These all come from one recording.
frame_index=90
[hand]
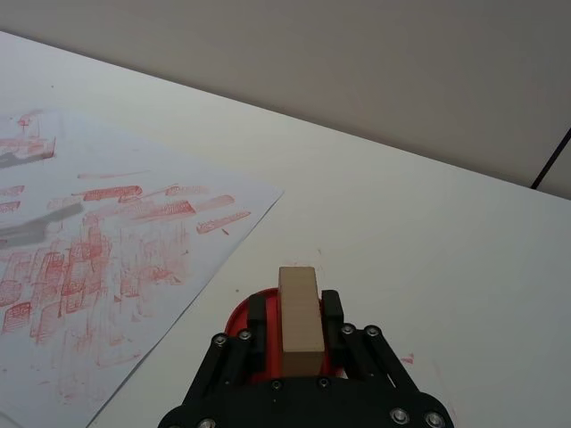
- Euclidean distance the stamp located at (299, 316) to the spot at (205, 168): 19 cm
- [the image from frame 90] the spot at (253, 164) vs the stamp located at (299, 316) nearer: the stamp located at (299, 316)
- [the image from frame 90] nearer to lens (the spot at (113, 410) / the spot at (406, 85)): the spot at (113, 410)
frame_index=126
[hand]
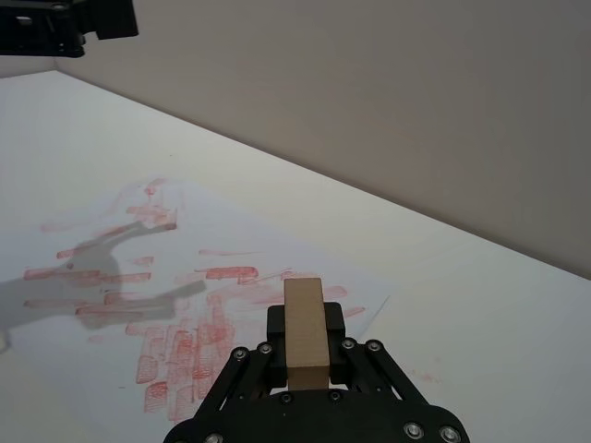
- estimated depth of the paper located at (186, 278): 29 cm
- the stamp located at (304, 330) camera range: 15 cm
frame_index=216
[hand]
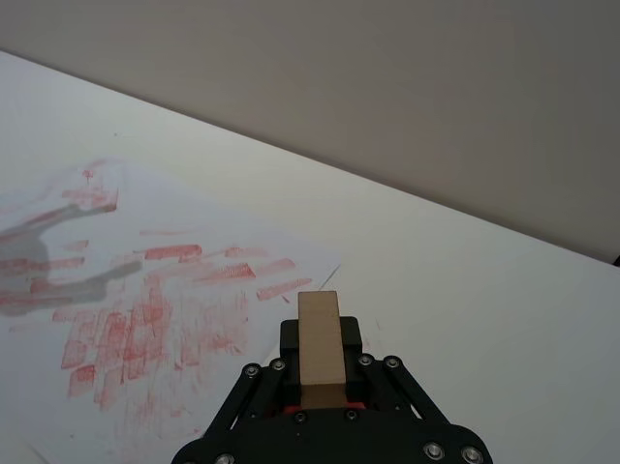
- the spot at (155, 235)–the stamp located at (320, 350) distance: 21 cm
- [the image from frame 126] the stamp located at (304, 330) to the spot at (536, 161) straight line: 26 cm
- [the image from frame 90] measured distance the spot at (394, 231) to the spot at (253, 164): 13 cm
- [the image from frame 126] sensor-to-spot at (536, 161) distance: 30 cm
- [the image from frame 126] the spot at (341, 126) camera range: 40 cm
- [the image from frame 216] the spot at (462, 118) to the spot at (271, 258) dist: 19 cm
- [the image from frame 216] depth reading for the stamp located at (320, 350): 15 cm
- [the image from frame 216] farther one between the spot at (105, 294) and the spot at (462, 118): the spot at (462, 118)
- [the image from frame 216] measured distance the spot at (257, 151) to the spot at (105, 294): 22 cm
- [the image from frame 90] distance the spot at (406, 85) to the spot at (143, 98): 28 cm
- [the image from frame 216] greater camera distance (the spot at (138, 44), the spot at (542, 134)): the spot at (138, 44)
